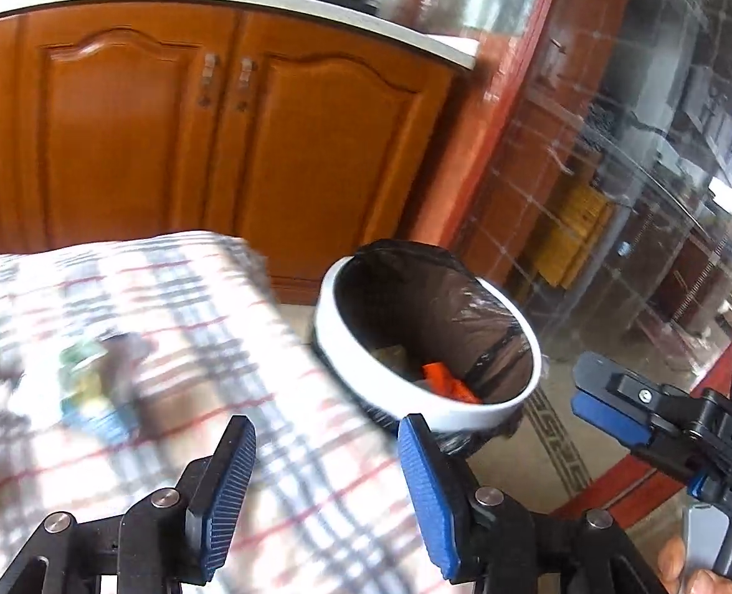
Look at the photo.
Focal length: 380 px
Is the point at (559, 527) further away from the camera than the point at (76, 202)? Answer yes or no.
no
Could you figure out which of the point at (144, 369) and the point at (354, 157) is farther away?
point at (354, 157)
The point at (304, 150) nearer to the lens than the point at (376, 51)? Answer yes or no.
no
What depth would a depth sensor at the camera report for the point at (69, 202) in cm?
66.1
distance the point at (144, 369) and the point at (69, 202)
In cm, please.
73.7
